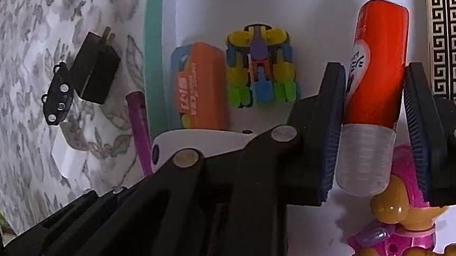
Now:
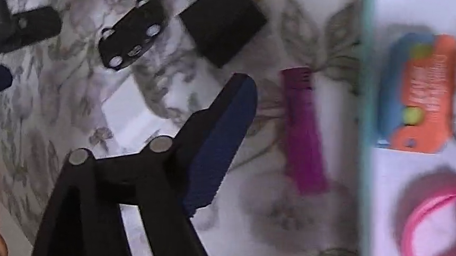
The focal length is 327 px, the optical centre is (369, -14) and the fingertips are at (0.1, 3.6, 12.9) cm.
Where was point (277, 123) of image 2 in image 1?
[133, 138]
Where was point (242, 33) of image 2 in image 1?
[106, 74]
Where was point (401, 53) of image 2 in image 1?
[174, 67]
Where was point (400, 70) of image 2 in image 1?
[174, 82]
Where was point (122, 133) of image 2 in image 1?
[62, 168]
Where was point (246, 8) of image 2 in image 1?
[100, 54]
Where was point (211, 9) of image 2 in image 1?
[83, 62]
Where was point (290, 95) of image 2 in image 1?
[132, 115]
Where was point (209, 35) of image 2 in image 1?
[85, 82]
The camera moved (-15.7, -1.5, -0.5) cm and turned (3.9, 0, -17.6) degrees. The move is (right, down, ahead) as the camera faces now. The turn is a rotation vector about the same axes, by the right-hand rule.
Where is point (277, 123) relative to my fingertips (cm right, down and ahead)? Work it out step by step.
Match in image 1: (133, 138)
Lens distortion: too large to triangulate
Depth by eye ≈ 18.6 cm
Right of the camera ≈ -5.8 cm
Down from the camera ≈ 8.6 cm
Offset = (right, down, depth) − fingertips = (-5.8, 8.6, 18.6) − (0.1, 3.6, 12.9) = (-5.9, 5.0, 5.7) cm
Between the fingers? no
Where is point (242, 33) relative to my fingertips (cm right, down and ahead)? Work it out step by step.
Match in image 1: (106, 74)
Lens distortion: too large to triangulate
Depth by eye ≈ 20.3 cm
Right of the camera ≈ -8.4 cm
Down from the camera ≈ 3.1 cm
Offset = (right, down, depth) − fingertips = (-8.4, 3.1, 20.3) − (0.1, 3.6, 12.9) = (-8.5, -0.5, 7.4) cm
Between the fingers? no
